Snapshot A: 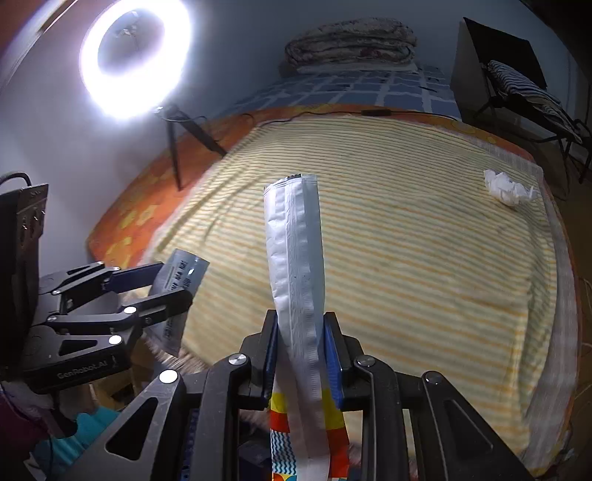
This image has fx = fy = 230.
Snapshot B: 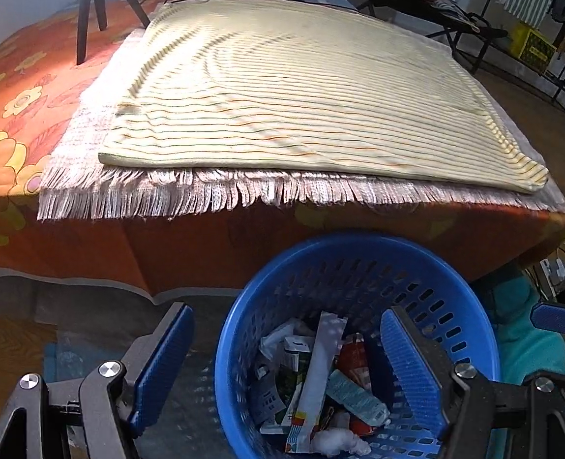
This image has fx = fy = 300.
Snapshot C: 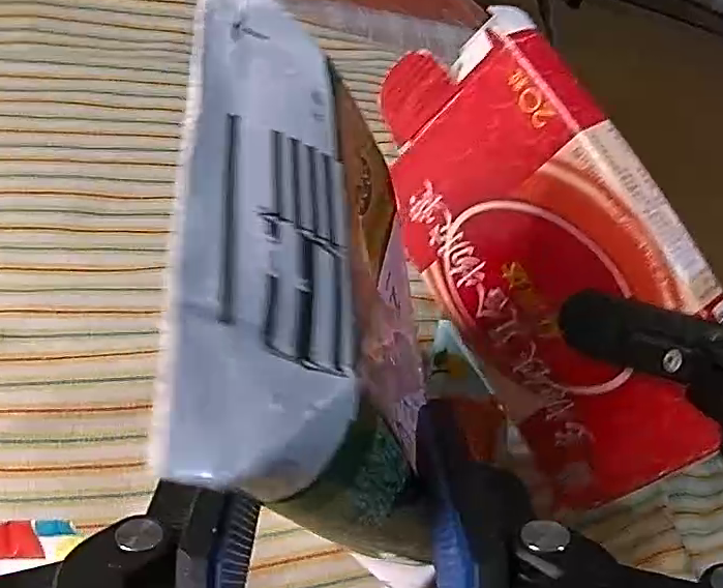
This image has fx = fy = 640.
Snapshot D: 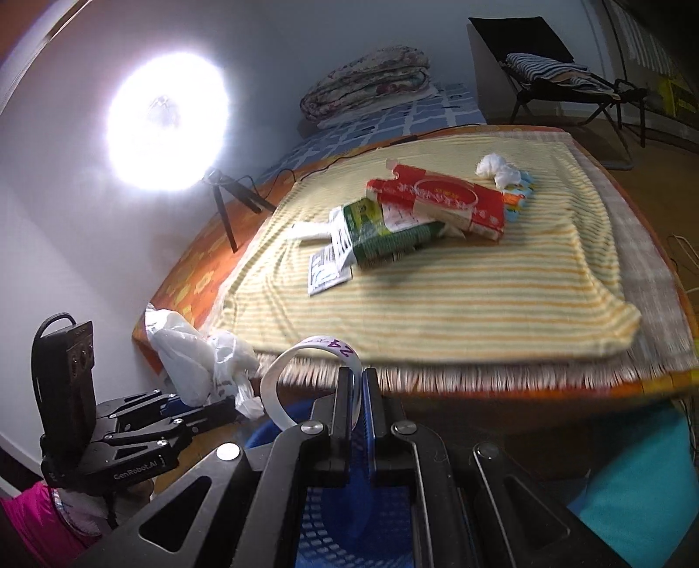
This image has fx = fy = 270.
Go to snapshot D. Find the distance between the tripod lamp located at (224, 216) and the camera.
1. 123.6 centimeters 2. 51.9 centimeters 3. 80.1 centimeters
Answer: 2.
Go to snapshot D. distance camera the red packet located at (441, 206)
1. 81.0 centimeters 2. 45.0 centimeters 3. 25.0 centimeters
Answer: 3.
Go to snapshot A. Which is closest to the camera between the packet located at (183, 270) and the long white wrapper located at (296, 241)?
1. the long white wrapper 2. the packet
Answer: 1.
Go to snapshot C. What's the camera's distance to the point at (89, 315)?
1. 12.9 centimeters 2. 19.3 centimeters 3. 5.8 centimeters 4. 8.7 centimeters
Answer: 2.
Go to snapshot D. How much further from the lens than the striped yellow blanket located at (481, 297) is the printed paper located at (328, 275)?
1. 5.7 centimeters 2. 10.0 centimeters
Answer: 2.
